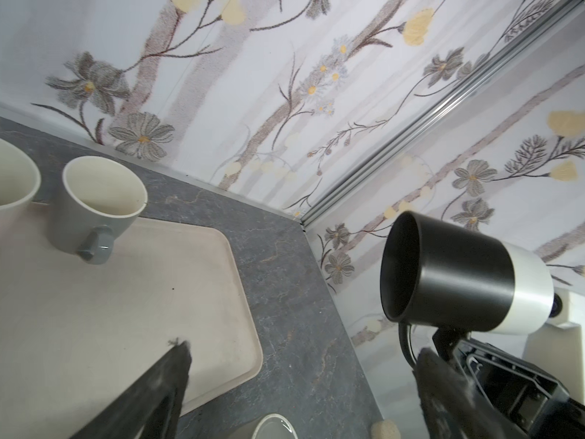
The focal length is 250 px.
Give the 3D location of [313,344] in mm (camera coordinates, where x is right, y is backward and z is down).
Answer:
(49, -563, 267)

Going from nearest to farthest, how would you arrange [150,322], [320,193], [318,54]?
[150,322]
[318,54]
[320,193]

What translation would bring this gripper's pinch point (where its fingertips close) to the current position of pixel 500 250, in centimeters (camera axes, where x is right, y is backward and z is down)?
(15.4, -8.4, -2.8)

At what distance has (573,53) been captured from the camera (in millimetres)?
586

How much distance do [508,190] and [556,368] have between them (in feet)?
1.839

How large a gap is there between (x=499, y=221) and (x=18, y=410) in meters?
0.870

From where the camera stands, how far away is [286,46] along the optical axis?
1.513ft

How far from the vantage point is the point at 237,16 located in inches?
15.61

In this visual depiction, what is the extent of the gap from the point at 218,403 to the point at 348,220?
62.2 centimetres

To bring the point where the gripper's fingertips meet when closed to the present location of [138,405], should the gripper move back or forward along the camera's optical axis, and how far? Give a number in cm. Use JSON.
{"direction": "back", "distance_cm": 2.5}

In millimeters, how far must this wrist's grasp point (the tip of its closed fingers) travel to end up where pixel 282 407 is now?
402

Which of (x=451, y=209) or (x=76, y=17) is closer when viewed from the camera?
(x=76, y=17)

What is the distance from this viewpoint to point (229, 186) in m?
0.666

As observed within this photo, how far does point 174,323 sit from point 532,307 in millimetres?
394

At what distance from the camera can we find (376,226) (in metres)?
0.781

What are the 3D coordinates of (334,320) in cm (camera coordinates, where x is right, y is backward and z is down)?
(12.0, -68.5, 26.4)

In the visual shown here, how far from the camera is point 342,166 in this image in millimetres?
802

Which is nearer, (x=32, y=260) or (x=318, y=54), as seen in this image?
(x=32, y=260)

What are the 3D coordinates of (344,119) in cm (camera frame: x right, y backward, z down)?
(14.3, -65.6, -25.5)

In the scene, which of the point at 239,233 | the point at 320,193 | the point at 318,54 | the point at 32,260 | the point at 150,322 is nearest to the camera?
the point at 32,260

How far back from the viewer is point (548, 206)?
0.562 meters

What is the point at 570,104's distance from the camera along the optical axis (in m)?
0.572

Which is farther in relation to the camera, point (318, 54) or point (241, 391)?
point (318, 54)

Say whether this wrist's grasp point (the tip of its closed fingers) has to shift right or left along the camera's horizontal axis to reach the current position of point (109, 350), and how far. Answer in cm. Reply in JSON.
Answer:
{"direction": "left", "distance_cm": 20.9}

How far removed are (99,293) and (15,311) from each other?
0.068 metres

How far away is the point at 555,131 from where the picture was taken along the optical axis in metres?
0.579

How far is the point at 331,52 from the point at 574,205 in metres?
0.639
